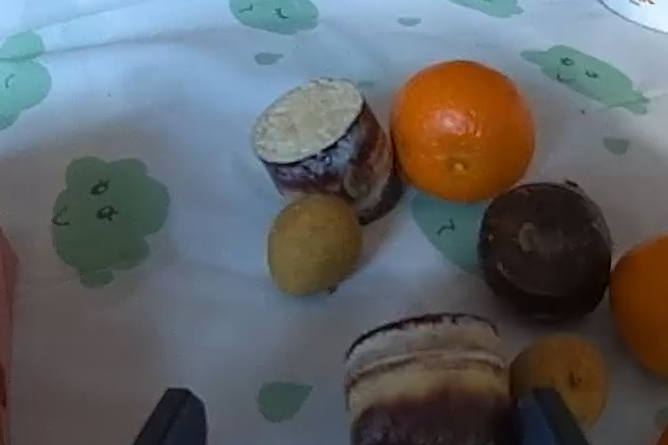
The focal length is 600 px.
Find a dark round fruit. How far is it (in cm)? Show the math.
Pixel: (543, 232)
Opposite edges: (545, 183), (545, 321)
Apparent size = 321 - 183 = 138 px
Real size ~ 3.9 cm
Depth = focal length * real size / apparent size = 600 * 3.9 / 138 = 17.0 cm
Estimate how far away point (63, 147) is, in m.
0.224
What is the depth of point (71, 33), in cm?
27.0
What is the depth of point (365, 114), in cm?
17.1
